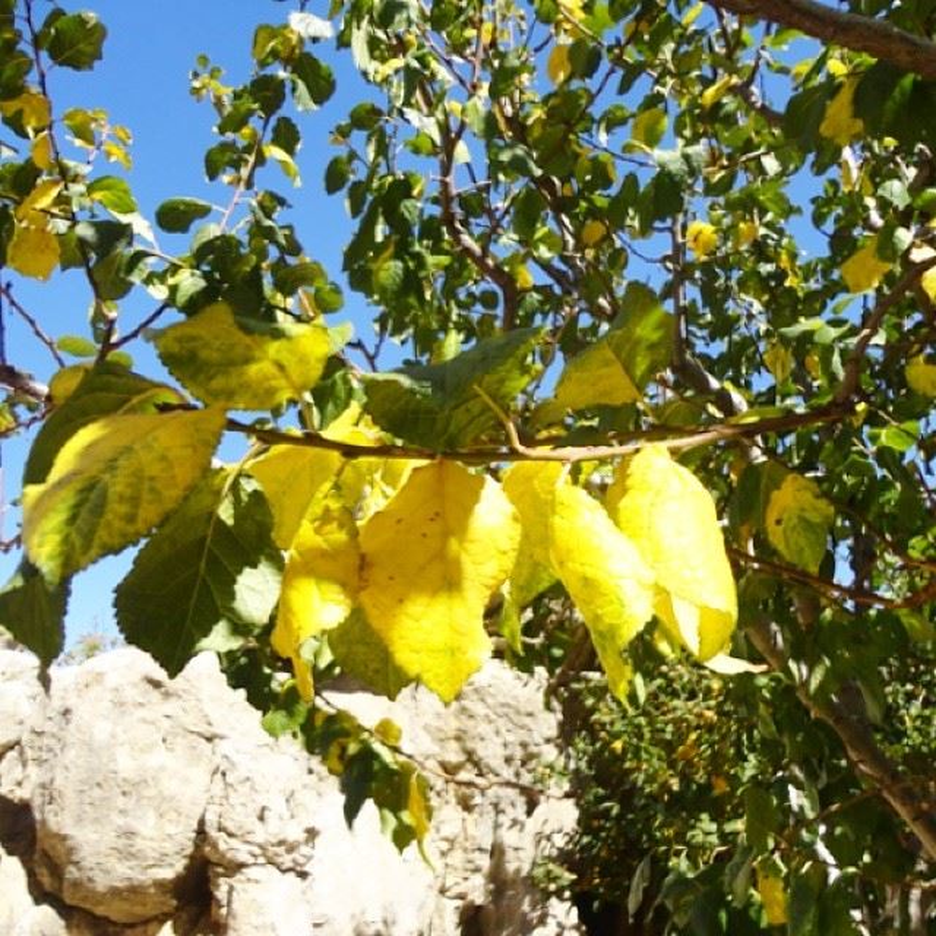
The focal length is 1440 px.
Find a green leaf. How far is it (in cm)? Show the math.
Pixel: (114, 486)
Opposite edges: (27, 552), (217, 410)
Apparent size = sqrt((217 - 27)^2 + (552 - 410)^2) = 237 px
True size: about 6.8 cm
Depth = focal length * true size / apparent size = 1440 * 6.8 / 237 = 41.3 cm
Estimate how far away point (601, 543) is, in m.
0.459
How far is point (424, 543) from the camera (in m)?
0.459
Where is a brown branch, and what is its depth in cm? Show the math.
Pixel: (543, 451)
Opposite edges: (231, 429), (846, 411)
Apparent size = sqrt((846 - 231)^2 + (429 - 411)^2) = 615 px
True size: about 21.2 cm
Depth = focal length * true size / apparent size = 1440 * 21.2 / 615 = 49.6 cm
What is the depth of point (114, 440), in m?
0.423
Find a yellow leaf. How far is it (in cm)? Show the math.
Pixel: (436, 572)
Opposite edges: (424, 683), (451, 464)
Apparent size = sqrt((451 - 424)^2 + (683 - 464)^2) = 221 px
True size: about 7.0 cm
Depth = focal length * true size / apparent size = 1440 * 7.0 / 221 = 45.6 cm
